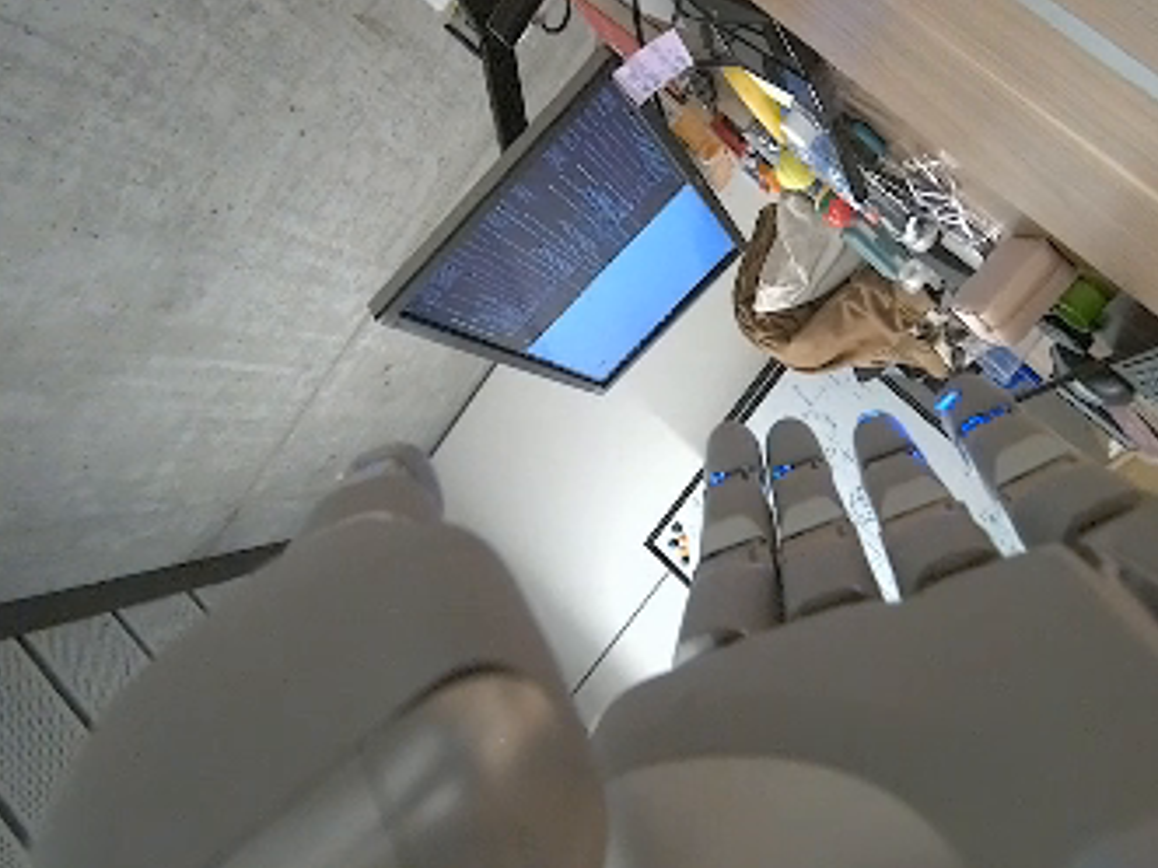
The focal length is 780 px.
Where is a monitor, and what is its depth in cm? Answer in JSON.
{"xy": [572, 257], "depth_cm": 103.3}
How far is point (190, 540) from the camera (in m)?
1.943
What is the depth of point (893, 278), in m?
1.303
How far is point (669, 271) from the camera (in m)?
1.270
